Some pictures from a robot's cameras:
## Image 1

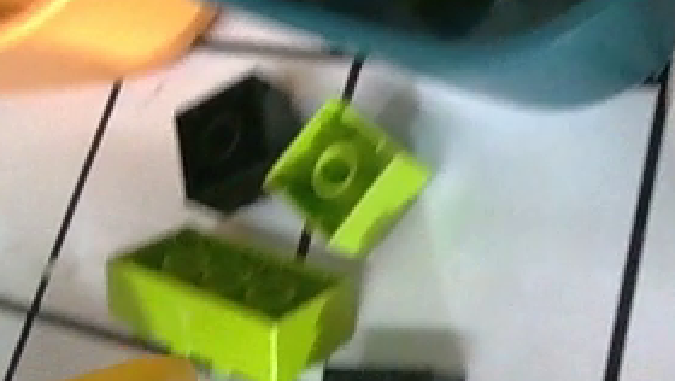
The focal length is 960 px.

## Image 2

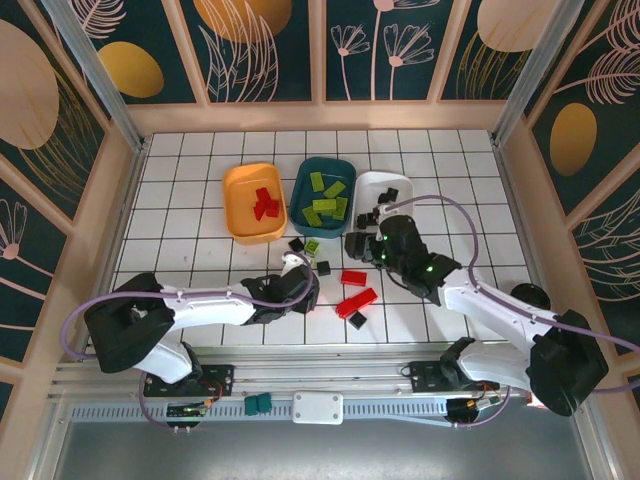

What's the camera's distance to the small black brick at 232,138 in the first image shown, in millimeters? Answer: around 281 millimetres
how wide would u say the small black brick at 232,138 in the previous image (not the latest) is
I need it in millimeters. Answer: around 39 millimetres
